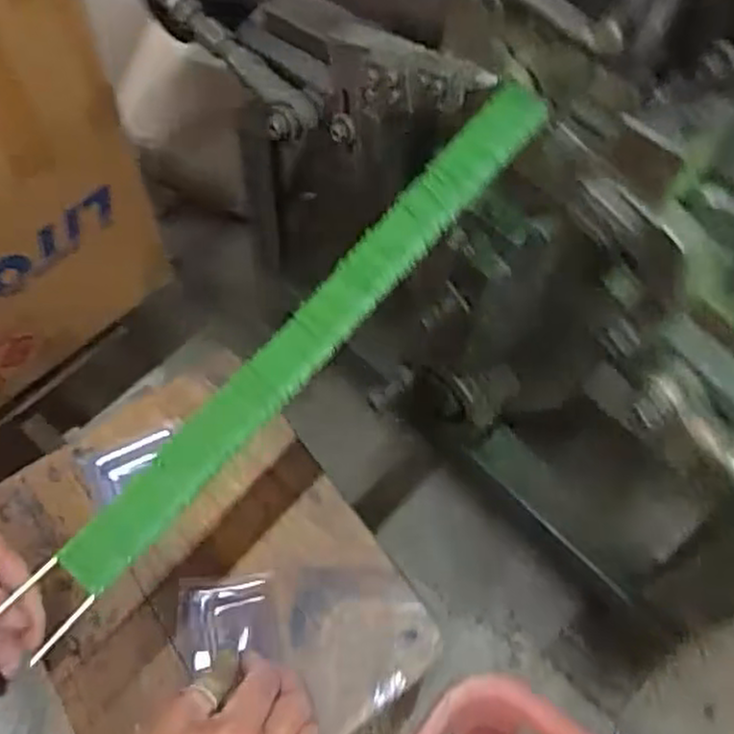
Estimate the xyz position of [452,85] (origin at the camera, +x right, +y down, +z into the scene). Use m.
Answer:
(0.061, -0.201, 0.522)

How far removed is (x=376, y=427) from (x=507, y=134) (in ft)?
2.278

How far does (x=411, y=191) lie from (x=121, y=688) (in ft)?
1.317

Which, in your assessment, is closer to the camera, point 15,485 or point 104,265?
point 15,485

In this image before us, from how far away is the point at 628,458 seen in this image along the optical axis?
1146 mm

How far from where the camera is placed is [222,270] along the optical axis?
1.330 metres

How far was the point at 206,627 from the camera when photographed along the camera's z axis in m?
0.531

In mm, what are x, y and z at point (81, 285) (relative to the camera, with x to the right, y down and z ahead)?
(-321, -91, 809)

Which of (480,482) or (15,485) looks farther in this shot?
(480,482)

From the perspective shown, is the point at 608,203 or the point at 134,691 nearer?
the point at 608,203

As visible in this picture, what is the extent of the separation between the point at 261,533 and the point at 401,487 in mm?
541

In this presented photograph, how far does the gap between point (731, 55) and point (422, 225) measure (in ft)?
0.634

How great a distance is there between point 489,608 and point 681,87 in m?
0.772

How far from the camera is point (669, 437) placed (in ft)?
3.601

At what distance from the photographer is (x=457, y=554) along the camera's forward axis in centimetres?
106.9

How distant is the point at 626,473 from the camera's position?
1156 mm

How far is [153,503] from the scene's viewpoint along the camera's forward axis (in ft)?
1.299

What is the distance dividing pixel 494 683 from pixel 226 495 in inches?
10.62

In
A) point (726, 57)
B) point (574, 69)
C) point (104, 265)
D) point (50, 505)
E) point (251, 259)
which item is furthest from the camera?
point (251, 259)

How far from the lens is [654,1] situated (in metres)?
0.361

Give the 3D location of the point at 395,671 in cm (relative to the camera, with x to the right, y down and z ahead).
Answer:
(2.0, 21.9, 53.3)

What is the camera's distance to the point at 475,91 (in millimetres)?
524

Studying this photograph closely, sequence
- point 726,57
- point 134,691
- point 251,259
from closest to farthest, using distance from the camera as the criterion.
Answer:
point 726,57, point 134,691, point 251,259
